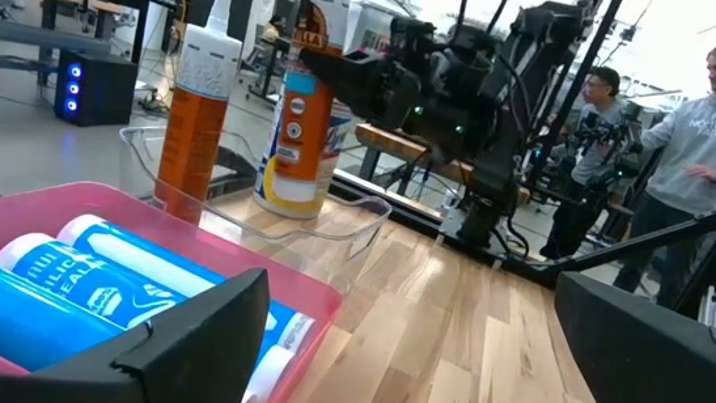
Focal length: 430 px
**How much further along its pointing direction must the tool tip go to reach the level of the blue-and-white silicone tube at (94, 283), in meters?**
about 0.163 m

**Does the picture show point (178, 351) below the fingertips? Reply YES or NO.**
YES

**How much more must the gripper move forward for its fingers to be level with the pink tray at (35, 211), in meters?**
about 0.215 m

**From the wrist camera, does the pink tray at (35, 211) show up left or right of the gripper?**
left

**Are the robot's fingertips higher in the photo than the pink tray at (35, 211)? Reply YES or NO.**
NO

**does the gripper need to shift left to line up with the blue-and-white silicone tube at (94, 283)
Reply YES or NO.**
YES

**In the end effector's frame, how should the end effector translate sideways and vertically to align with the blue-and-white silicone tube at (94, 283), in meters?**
0.213 m to the left, then 0.087 m down

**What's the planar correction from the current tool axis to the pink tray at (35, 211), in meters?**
0.285 m to the left, then 0.051 m down

